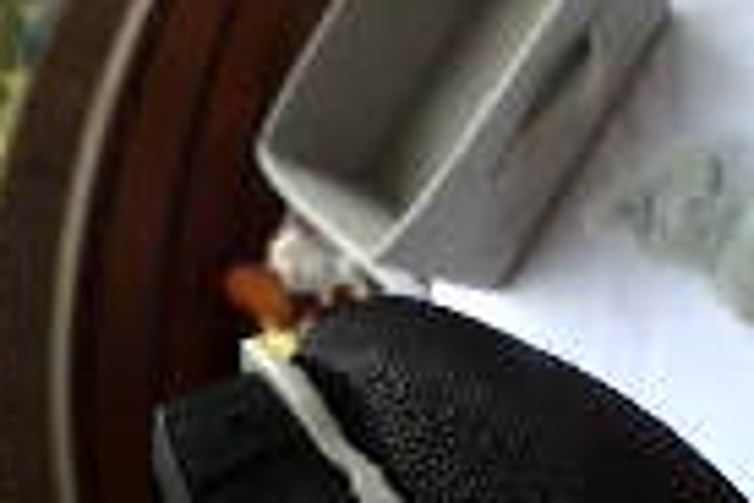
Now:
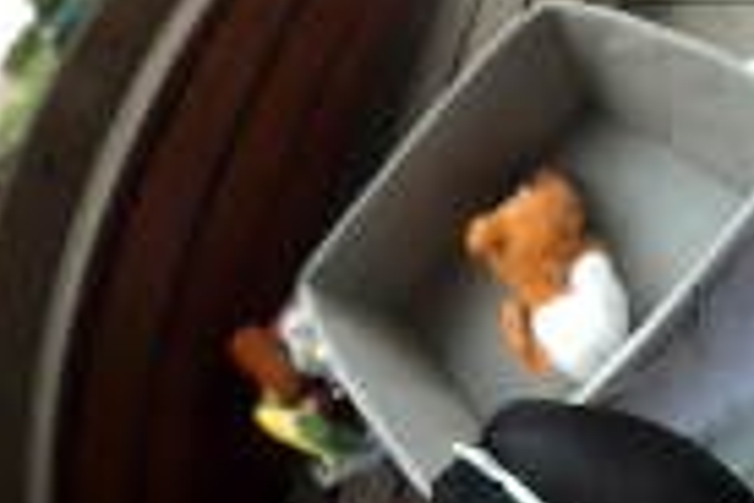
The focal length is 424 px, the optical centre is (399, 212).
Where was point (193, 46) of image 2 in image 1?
[154, 19]
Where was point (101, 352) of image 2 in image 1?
[106, 316]
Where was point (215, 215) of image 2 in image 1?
[197, 171]
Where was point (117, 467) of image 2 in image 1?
[137, 431]
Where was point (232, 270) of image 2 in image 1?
[220, 222]
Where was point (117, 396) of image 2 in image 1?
[127, 357]
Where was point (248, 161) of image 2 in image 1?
[221, 117]
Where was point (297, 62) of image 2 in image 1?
[254, 21]
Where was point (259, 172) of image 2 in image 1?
[232, 126]
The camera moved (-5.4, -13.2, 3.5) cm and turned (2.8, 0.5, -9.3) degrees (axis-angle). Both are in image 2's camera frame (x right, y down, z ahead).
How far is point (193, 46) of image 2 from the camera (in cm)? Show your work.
Same point in image 1: (154, 19)
Lens distortion: too large to triangulate
Estimated depth ≈ 82.2 cm
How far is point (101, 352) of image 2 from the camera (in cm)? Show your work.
Same point in image 1: (106, 316)
Lens distortion: too large to triangulate
Estimated depth ≈ 72.1 cm
